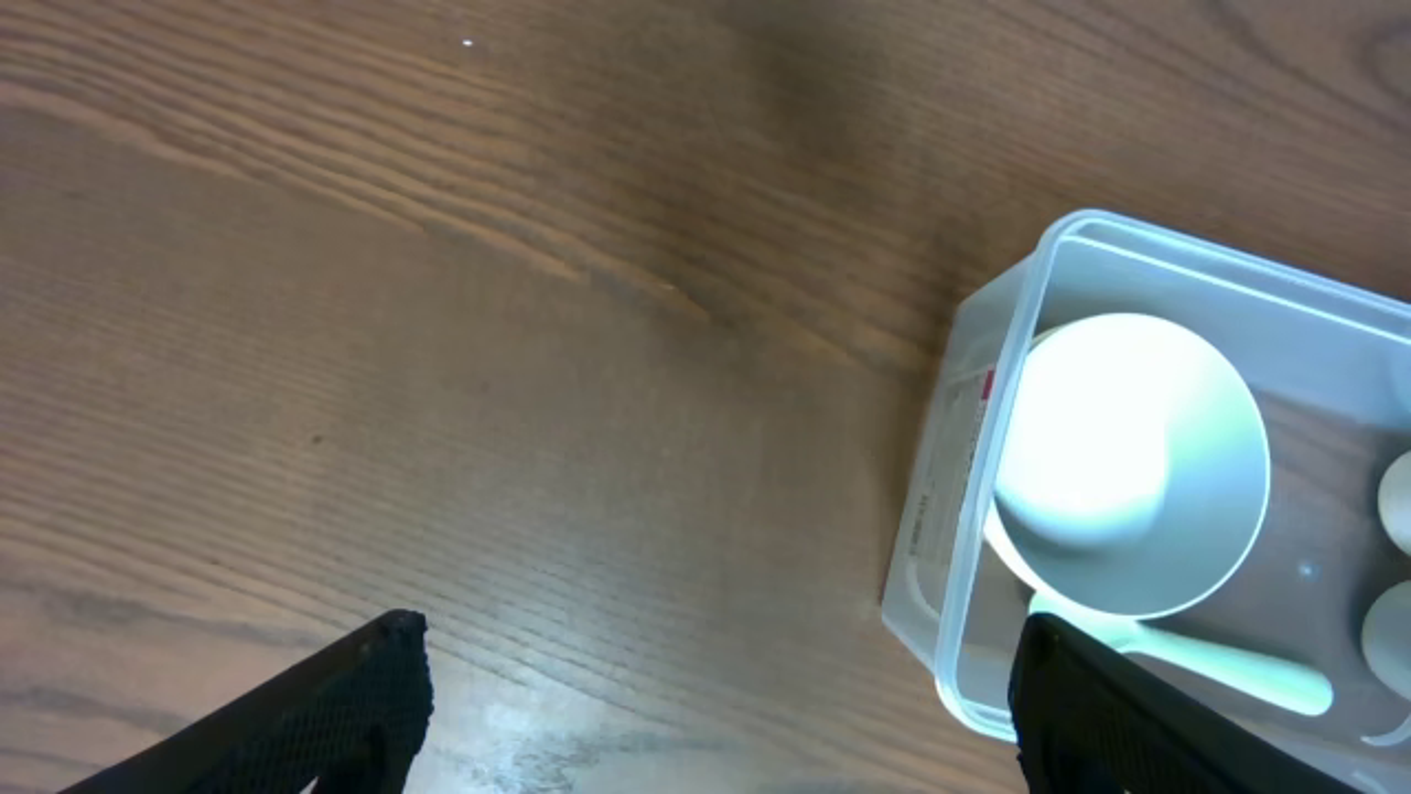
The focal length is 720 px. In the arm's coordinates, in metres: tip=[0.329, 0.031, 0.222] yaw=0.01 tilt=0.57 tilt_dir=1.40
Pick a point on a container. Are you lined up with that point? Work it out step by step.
Container: at (1310, 334)
Spot straight below the gripper: (653, 525)
Error right in the picture ≈ 0.261 m
Error up in the picture ≈ 0.080 m
Picture right, in the arm's axes = (cos(yaw), sin(yaw)) = (cos(0.01), sin(0.01)) = (1.000, 0.010)
Picture up, in the arm's axes = (-sin(yaw), cos(yaw)) = (-0.010, 1.000)
Move = error right · picture right + error up · picture up = 0.261 · (1.000, 0.010) + 0.080 · (-0.010, 1.000) = (0.260, 0.083) m
Goal = tip + move = (0.329, 0.031) + (0.260, 0.083) = (0.589, 0.114) m
Length of the move = √(0.260² + 0.083²) = 0.273 m
Lined up (within 0.02 m)? 0.273 ≥ 0.02, so no
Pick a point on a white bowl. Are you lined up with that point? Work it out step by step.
White bowl: at (1125, 521)
Spot straight below the gripper: (653, 525)
Error right in the picture ≈ 0.210 m
Error up in the picture ≈ 0.003 m
Picture right, in the arm's axes = (cos(yaw), sin(yaw)) = (cos(0.01), sin(0.01)) = (1.000, 0.010)
Picture up, in the arm's axes = (-sin(yaw), cos(yaw)) = (-0.010, 1.000)
Move = error right · picture right + error up · picture up = 0.210 · (1.000, 0.010) + 0.003 · (-0.010, 1.000) = (0.210, 0.005) m
Goal = tip + move = (0.329, 0.031) + (0.210, 0.005) = (0.539, 0.036) m
Length of the move = √(0.210² + 0.005²) = 0.210 m
Lined up (within 0.02 m)? 0.210 ≥ 0.02, so no
